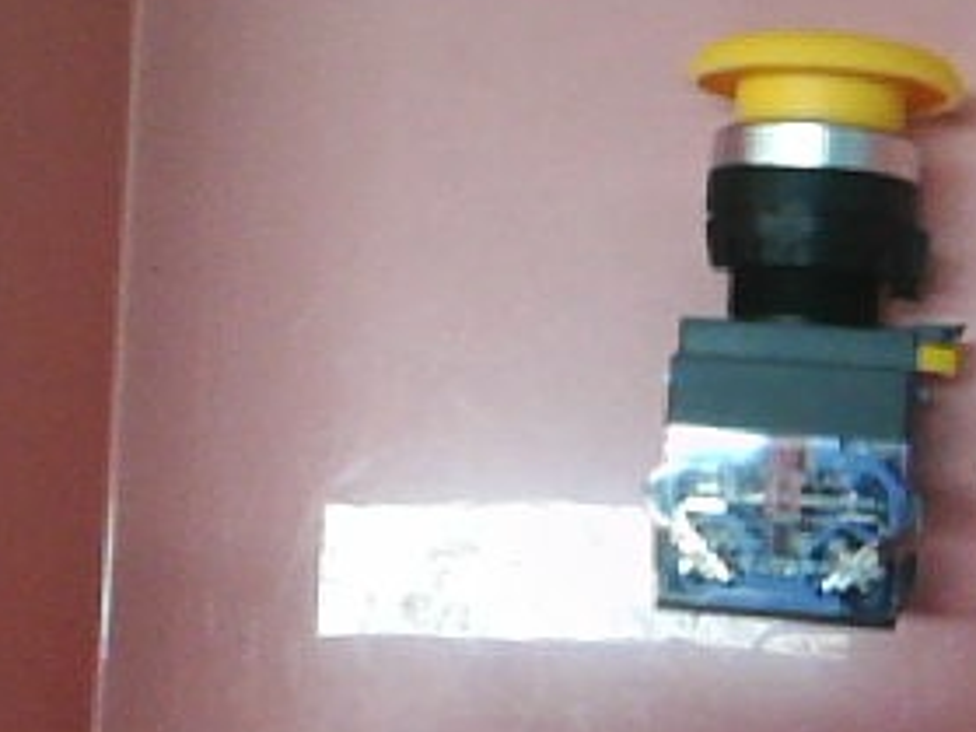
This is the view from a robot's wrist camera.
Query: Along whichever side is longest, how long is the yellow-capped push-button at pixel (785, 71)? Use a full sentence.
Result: End to end, the yellow-capped push-button at pixel (785, 71) spans about 3.7 centimeters.
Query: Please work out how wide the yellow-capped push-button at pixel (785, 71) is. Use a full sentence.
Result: The estimated width of the yellow-capped push-button at pixel (785, 71) is 1.2 centimeters.
